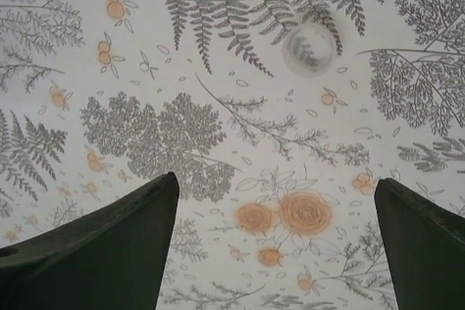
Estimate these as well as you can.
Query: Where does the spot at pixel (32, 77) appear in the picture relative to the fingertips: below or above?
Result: Above
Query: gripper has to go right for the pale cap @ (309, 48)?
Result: Yes
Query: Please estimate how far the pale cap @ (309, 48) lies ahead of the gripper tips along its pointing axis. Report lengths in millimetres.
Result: About 116 mm
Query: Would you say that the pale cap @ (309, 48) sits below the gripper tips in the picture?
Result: No
